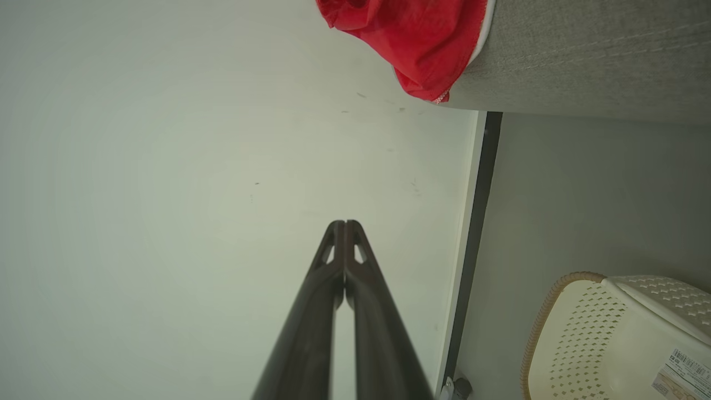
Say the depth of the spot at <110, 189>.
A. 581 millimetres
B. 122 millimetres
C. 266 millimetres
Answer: A
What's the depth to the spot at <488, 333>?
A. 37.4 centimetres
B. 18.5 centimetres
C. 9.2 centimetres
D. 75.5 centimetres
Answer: D
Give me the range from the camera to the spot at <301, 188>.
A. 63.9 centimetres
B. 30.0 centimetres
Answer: A
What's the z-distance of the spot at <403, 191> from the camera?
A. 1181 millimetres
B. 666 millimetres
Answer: B
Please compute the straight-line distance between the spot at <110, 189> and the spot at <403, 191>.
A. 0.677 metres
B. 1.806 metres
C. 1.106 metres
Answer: A
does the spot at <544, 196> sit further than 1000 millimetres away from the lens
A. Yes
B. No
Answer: B
